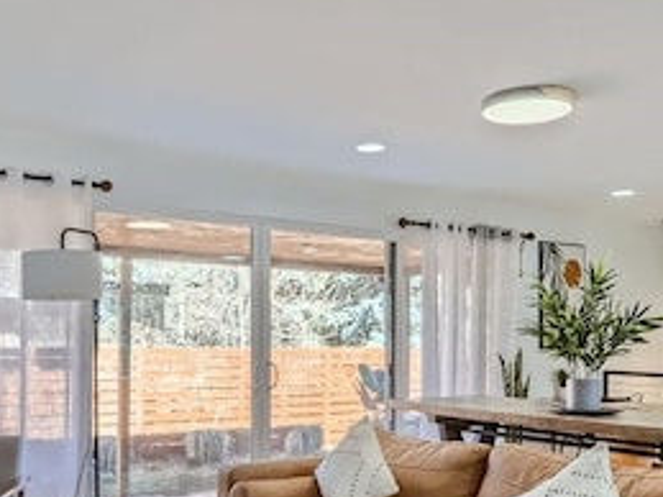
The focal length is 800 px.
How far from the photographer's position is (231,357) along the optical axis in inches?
202

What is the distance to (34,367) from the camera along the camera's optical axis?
13.6ft

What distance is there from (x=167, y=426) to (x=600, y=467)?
291 centimetres

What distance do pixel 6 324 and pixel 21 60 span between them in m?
1.50

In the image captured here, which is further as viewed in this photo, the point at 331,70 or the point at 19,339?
the point at 19,339

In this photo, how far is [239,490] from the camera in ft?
11.4

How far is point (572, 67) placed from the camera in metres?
3.46

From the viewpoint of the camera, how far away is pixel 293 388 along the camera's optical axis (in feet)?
17.6

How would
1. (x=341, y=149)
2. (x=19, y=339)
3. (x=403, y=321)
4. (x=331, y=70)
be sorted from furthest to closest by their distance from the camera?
(x=403, y=321) → (x=341, y=149) → (x=19, y=339) → (x=331, y=70)

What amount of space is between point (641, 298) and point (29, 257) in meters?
5.76

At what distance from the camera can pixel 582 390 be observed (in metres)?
3.76

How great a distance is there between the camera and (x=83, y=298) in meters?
3.86

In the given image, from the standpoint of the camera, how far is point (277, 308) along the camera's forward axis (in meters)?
5.36

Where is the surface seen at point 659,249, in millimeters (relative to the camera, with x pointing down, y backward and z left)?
(53, -7828, -3015)

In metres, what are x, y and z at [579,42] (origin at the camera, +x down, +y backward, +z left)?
(-0.74, -3.18, -0.90)

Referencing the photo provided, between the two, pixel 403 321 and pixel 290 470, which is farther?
pixel 403 321

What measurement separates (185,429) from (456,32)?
2.99 m

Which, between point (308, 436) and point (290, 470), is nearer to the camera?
point (290, 470)

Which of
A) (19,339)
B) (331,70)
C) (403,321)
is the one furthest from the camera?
(403,321)

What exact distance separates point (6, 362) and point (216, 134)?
167 centimetres

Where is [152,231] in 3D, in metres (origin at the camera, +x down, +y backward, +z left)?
(-0.09, -4.90, 1.12)

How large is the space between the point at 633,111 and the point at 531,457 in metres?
1.86

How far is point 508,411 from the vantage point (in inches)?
151
